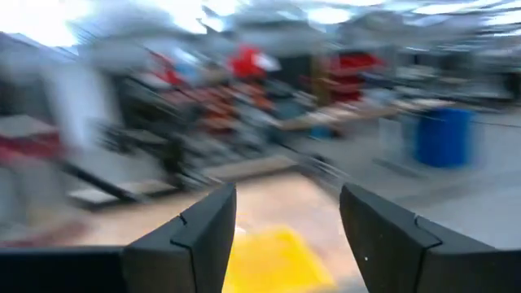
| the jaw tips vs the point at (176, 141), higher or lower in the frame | lower |
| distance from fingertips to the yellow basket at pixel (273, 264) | 0.309 m |
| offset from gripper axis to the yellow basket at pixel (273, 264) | right 0.006 m and down 0.235 m |
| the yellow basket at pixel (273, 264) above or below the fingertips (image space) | below |
